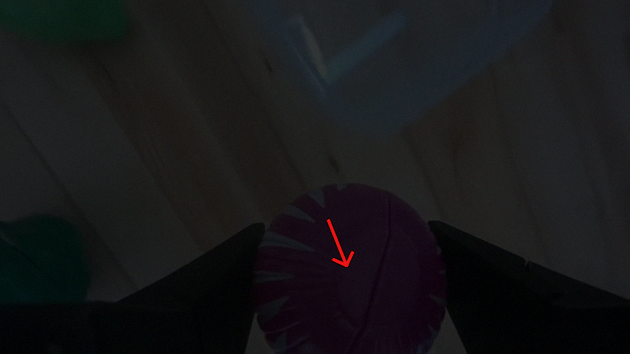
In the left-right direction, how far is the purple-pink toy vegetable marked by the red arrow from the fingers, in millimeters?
Left 3 mm

